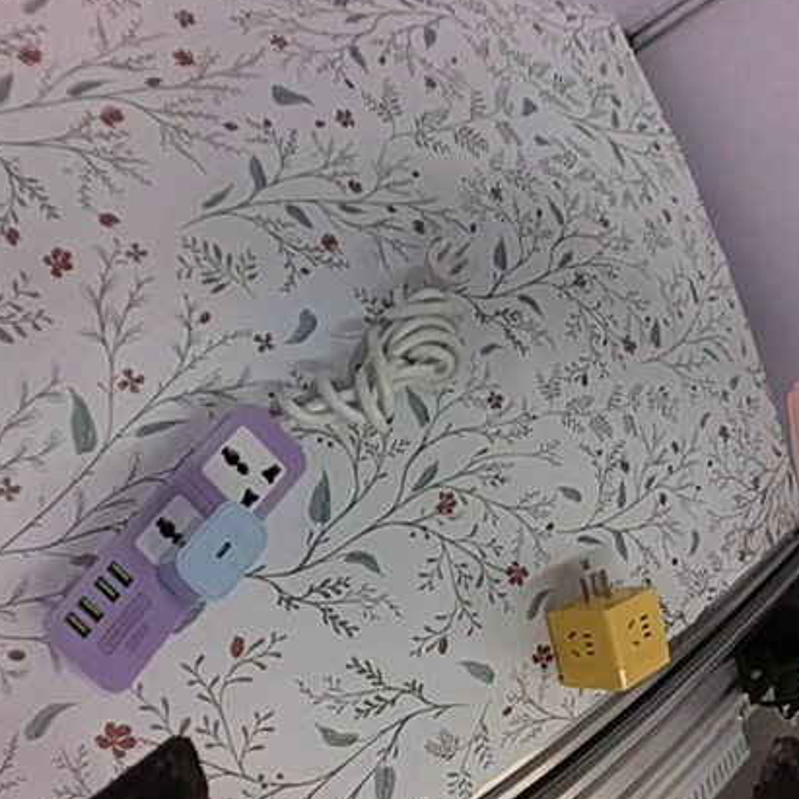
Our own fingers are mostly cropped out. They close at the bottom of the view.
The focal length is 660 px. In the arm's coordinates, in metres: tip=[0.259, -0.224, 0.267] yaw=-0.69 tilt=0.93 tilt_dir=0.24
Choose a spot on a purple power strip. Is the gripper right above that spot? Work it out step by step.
Purple power strip: pixel (117, 615)
Spot straight below the gripper: (147, 658)
Gap right in the picture ~ -0.020 m
Gap up in the picture ~ 0.021 m
Picture right, in the arm's axes = (cos(yaw), sin(yaw)) = (cos(-0.69), sin(-0.69)) = (0.771, -0.637)
Picture up, in the arm's axes = (-sin(yaw), cos(yaw)) = (0.637, 0.771)
Move = gap right * picture right + gap up * picture up = -0.020 * (0.771, -0.637) + 0.021 * (0.637, 0.771) = (-0.002, 0.029) m
Goal = tip + move = (0.259, -0.224) + (-0.002, 0.029) = (0.257, -0.195) m
Length of the move = sqrt((-0.002)**2 + 0.029**2) = 0.029 m
Lined up (within 0.02 m)? 0.029 >= 0.02, so no
